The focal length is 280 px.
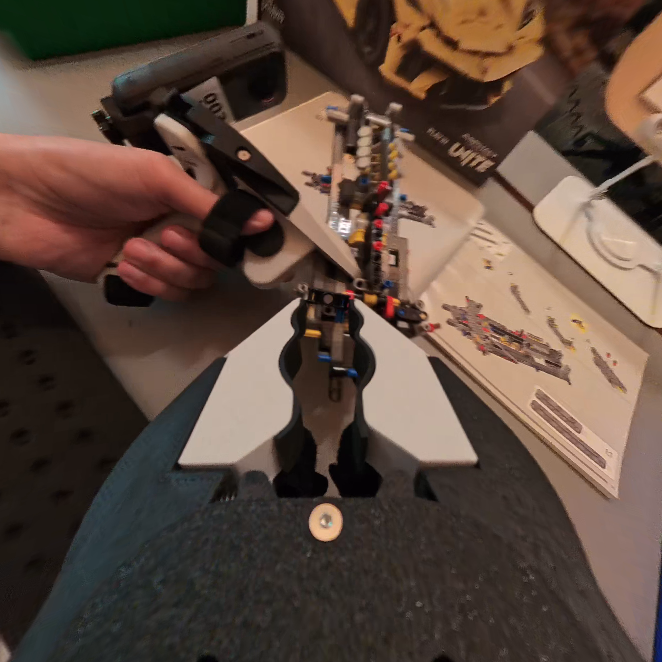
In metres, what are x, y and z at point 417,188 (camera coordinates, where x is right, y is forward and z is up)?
(0.105, 0.338, 0.174)

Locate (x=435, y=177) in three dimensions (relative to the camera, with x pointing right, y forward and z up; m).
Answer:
(0.132, 0.351, 0.194)

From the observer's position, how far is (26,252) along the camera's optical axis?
14.7 cm

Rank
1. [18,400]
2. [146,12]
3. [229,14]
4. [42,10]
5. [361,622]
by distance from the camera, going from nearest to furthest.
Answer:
[361,622] < [18,400] < [42,10] < [146,12] < [229,14]

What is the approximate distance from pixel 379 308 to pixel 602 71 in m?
3.692

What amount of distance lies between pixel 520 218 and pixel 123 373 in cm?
48.3

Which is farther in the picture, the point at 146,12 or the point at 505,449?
the point at 146,12

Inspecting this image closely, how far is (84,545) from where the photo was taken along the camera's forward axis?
0.050m

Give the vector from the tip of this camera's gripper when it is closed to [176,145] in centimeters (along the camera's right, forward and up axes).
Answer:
(-9.3, 1.7, 9.8)

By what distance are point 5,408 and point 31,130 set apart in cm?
26.0

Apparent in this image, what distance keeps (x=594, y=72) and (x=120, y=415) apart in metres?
3.756

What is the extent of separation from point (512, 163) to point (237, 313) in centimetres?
46.3

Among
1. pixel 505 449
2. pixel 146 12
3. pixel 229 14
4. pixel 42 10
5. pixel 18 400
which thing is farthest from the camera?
pixel 229 14

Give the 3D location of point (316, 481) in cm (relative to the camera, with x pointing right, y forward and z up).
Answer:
(-1.1, 20.7, -11.2)

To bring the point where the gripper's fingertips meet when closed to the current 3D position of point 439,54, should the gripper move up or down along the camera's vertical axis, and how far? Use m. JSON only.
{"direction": "up", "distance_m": 0.288}

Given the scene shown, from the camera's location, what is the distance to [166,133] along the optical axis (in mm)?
164

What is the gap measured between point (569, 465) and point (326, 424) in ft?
0.777

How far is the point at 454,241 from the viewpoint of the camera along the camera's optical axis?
1.004ft

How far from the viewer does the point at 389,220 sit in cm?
21.2

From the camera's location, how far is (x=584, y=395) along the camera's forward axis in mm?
292

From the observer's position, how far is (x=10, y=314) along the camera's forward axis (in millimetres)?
182

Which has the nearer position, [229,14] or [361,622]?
[361,622]

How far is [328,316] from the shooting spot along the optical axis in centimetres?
17.0

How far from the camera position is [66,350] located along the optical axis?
0.185m

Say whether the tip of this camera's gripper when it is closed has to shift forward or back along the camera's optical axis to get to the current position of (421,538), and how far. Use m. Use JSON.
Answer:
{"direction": "back", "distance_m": 0.105}

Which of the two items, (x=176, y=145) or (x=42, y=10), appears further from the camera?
(x=42, y=10)

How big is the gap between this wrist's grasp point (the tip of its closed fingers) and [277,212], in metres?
0.071
